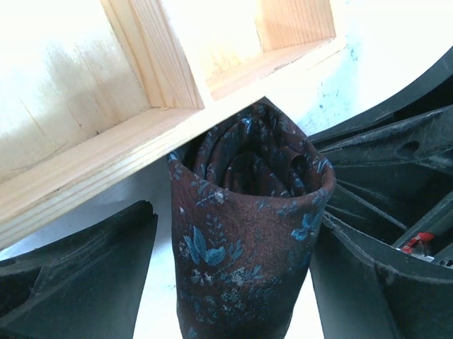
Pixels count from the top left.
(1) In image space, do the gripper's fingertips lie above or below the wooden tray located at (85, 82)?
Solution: Below.
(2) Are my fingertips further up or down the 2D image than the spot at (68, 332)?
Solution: Up.
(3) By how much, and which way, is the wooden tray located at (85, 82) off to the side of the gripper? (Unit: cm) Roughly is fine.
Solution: Left by 6 centimeters.
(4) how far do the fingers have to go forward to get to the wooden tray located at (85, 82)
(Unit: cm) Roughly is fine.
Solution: About 3 centimeters.
